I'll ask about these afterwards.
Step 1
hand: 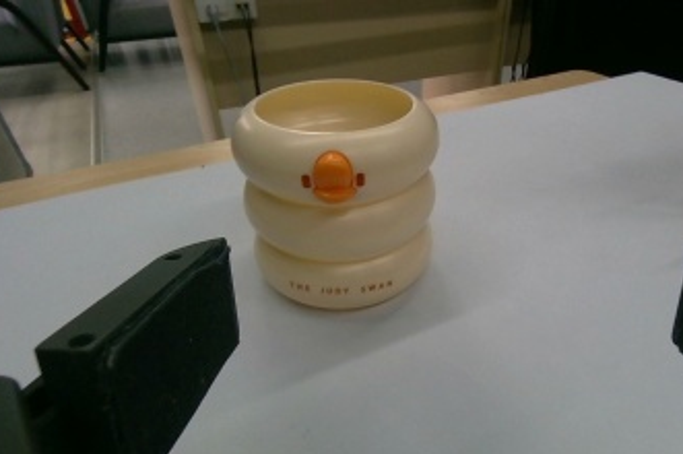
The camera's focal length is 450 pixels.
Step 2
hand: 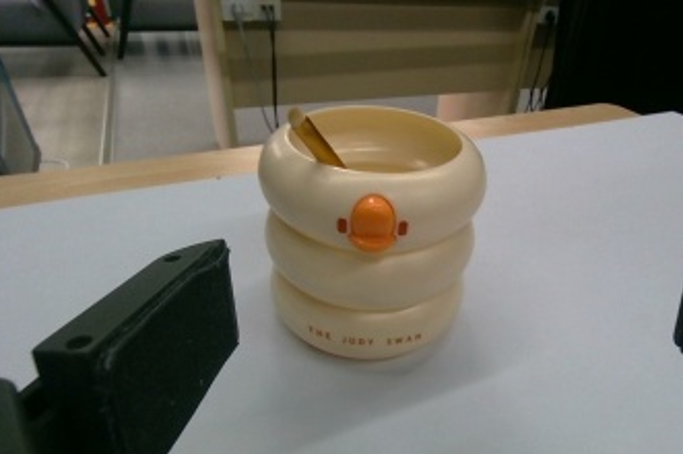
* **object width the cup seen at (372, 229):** 9.6 cm
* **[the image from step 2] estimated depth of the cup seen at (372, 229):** 16.7 cm
